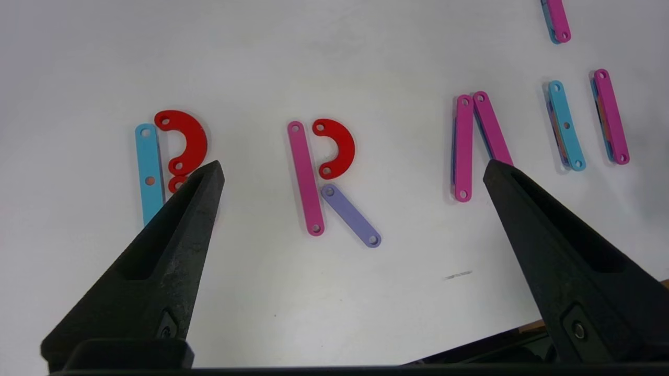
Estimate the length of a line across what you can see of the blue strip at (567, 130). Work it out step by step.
True size ~ 12.0 cm
Edge pixels: (553, 81), (579, 171)
Apparent size = sqrt((579 - 553)**2 + (171 - 81)**2) = 94 px
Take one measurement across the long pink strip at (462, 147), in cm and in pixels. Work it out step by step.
True size ~ 13.1 cm
Edge pixels: (461, 201), (464, 95)
Apparent size = sqrt((464 - 461)**2 + (201 - 95)**2) = 106 px
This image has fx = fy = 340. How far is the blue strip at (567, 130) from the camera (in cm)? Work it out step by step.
Distance = focal length * true size / apparent size = 340 * 12.0 / 94 = 43.4 cm
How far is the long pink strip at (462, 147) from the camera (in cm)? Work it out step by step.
Distance = focal length * true size / apparent size = 340 * 13.1 / 106 = 42.0 cm
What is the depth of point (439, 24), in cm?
43.1
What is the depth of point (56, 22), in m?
0.363
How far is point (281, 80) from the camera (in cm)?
38.9
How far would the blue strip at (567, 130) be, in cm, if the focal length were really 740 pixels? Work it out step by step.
Distance = focal length * true size / apparent size = 740 * 12.0 / 94 = 94.5 cm
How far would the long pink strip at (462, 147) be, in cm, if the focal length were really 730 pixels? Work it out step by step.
Distance = focal length * true size / apparent size = 730 * 13.1 / 106 = 90.2 cm
